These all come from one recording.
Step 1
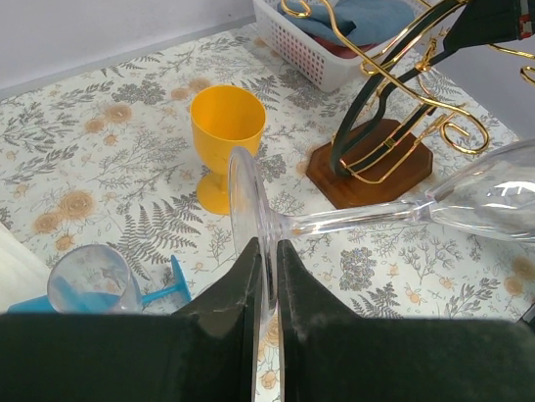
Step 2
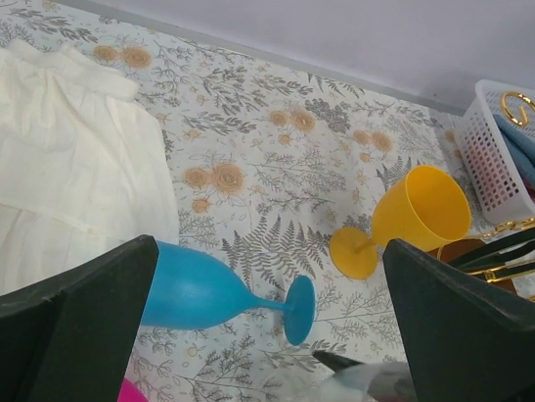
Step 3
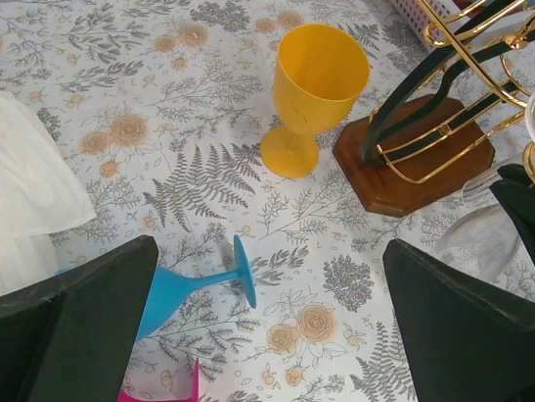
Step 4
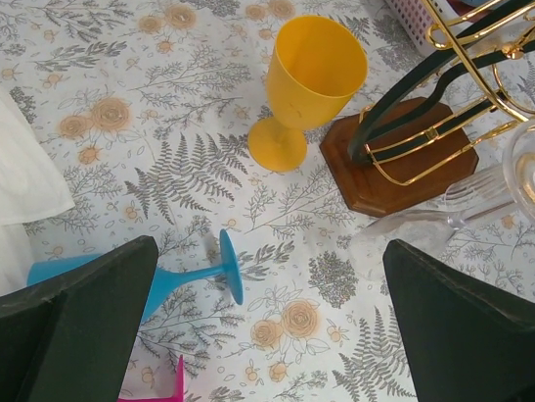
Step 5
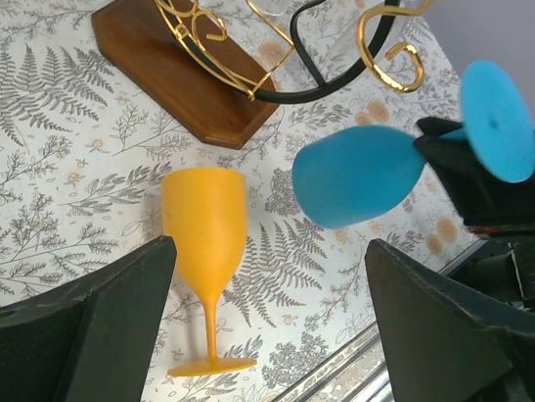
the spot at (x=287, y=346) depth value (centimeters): 39.5
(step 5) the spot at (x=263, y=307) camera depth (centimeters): 39.7
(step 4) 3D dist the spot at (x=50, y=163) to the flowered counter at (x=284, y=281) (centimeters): 27.1
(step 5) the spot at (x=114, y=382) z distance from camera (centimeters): 9.6
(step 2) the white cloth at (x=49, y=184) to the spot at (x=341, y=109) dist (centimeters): 45.2
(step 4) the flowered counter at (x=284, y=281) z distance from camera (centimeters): 41.5
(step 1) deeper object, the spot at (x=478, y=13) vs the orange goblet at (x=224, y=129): orange goblet at (x=224, y=129)
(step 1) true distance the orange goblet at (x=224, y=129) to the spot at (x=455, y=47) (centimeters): 27.6
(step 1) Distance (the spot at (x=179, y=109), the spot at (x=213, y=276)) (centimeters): 29.2
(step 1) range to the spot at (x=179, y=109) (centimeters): 62.7
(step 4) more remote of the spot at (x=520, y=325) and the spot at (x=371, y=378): spot at (x=371, y=378)
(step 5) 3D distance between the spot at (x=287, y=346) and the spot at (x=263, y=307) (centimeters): 4.7
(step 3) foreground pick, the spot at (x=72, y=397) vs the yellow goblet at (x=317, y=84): spot at (x=72, y=397)
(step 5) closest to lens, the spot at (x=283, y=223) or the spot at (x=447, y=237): spot at (x=283, y=223)
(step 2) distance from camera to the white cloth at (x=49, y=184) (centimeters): 37.0
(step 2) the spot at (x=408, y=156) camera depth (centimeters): 64.5
